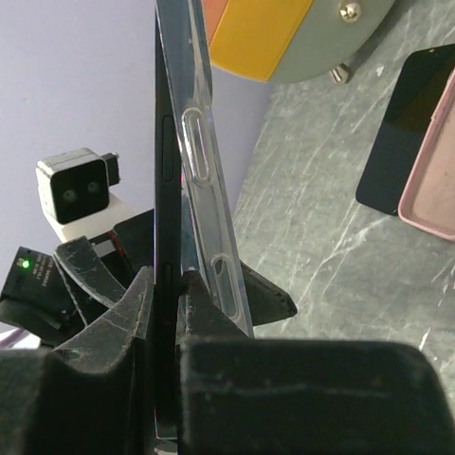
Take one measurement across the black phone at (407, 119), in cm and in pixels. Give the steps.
Actual size: about 14.7 cm
Edge pixels: (372, 208), (436, 48)
Apparent size = sqrt((436 - 372)^2 + (208 - 48)^2) = 172 px
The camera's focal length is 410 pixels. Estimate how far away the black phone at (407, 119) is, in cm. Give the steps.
Depth = focal length * actual size / apparent size = 410 * 14.7 / 172 = 35.0 cm
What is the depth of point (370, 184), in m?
0.396
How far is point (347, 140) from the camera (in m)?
0.464
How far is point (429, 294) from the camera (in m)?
0.305
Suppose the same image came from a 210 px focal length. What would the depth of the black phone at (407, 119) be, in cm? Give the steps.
Depth = focal length * actual size / apparent size = 210 * 14.7 / 172 = 17.9 cm
